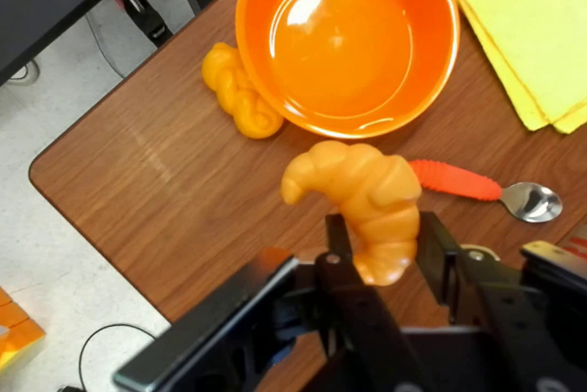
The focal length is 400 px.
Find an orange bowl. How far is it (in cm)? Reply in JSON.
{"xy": [348, 59], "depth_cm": 31.5}
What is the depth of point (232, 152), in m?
0.314
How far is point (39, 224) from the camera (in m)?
0.990
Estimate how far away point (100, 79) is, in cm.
100.1
